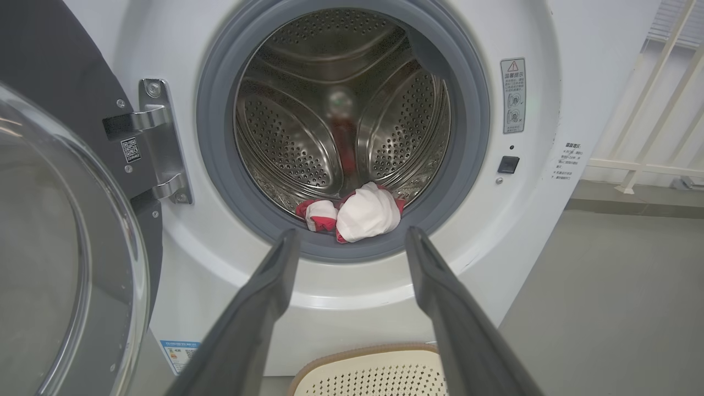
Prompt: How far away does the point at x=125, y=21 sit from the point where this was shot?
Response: about 8.4 inches

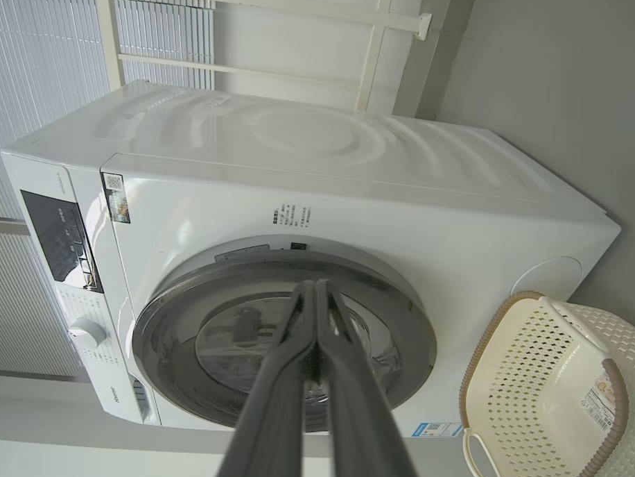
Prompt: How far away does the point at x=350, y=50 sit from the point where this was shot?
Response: about 41.1 inches

